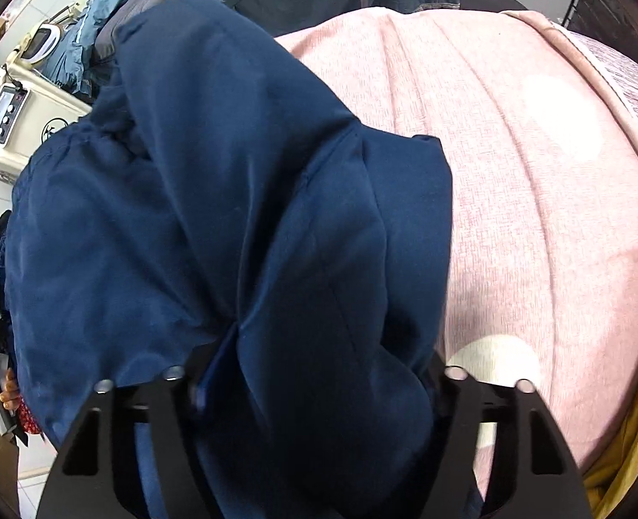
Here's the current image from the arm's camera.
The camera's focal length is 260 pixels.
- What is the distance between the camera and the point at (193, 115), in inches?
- About 4.1 inches.
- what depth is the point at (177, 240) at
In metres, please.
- About 0.129 metres.
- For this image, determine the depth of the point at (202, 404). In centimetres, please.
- About 6.7 centimetres.
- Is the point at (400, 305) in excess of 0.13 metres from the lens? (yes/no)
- No.
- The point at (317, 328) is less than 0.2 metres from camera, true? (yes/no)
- Yes.
